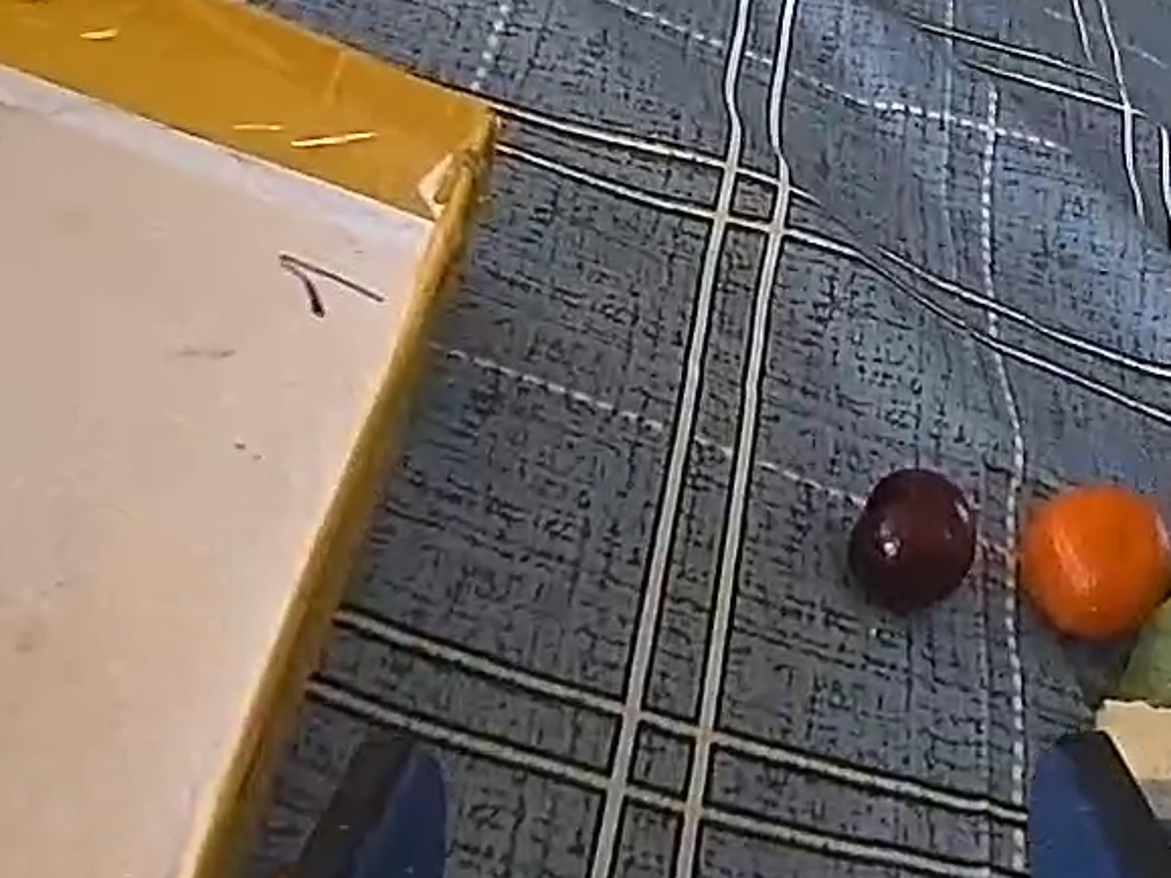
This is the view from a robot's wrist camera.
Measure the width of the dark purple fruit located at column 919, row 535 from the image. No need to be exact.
around 3 cm
